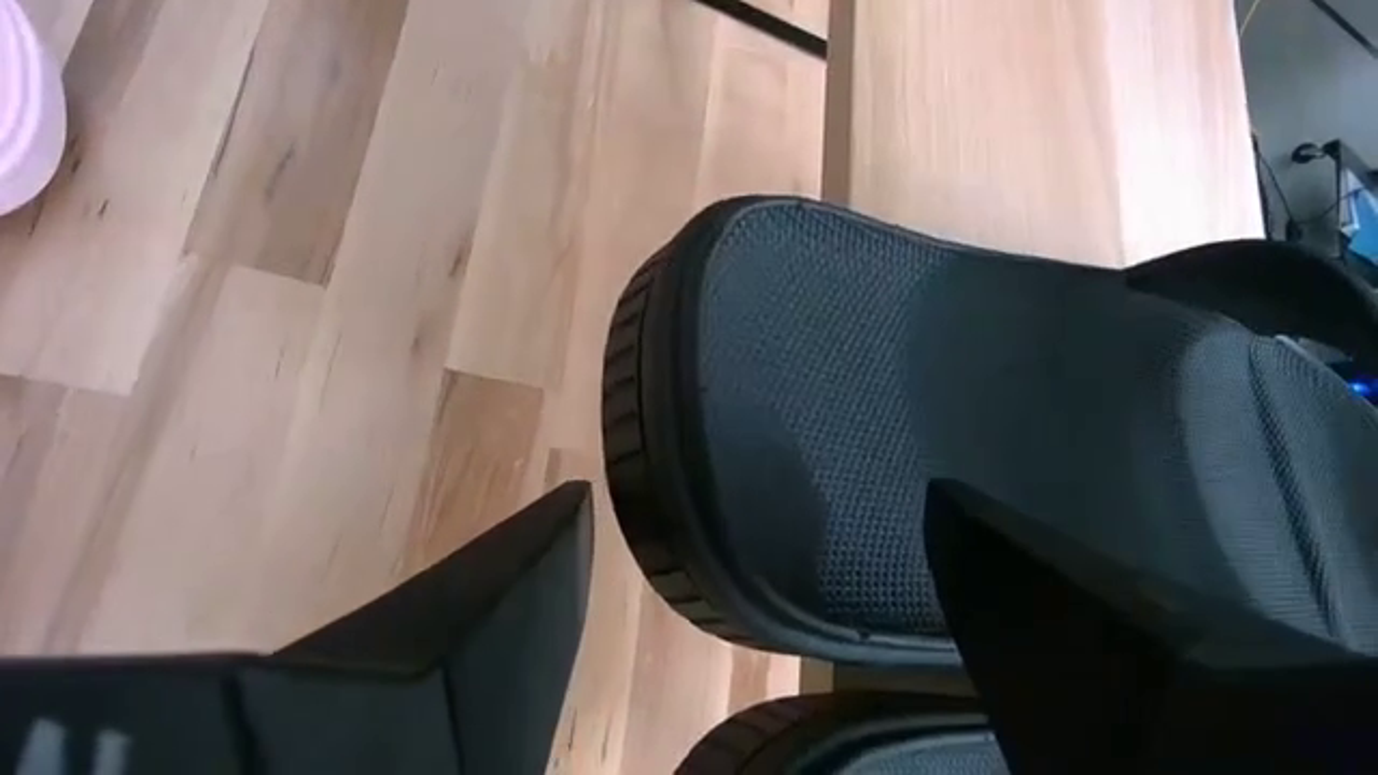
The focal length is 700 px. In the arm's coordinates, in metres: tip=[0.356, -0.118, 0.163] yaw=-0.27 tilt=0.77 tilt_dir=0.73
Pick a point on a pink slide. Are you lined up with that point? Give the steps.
Pink slide: pixel (31, 82)
Where the gripper would land, going straight down: (772, 509)
Offset right in the picture ~ -0.151 m
Offset up in the picture ~ 0.120 m
Picture right, in the arm's axes = (cos(yaw), sin(yaw)) = (cos(-0.27), sin(-0.27)) = (0.964, -0.267)
Picture up, in the arm's axes = (-sin(yaw), cos(yaw)) = (0.267, 0.964)
Move = offset right * picture right + offset up * picture up = -0.151 * (0.964, -0.267) + 0.120 * (0.267, 0.964) = (-0.114, 0.156) m
Target = tip + move = (0.356, -0.118) + (-0.114, 0.156) = (0.242, 0.038) m
Distance to move = sqrt((-0.114)**2 + 0.156**2) = 0.193 m
Lined up (within 0.02 m)? 0.193 >= 0.02, so no
